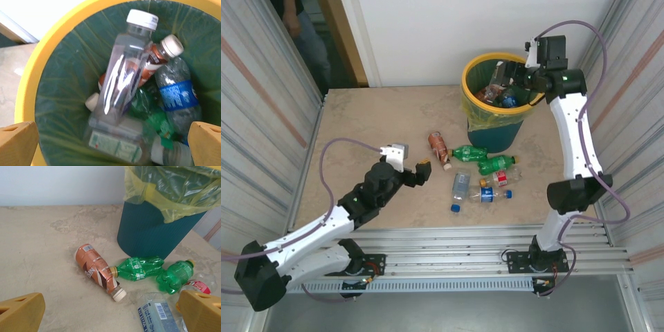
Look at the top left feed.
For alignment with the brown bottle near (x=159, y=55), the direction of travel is right.
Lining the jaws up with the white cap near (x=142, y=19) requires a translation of 3.6 cm right and 3.4 cm up.
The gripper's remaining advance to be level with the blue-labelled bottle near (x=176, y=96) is 15.1 cm.
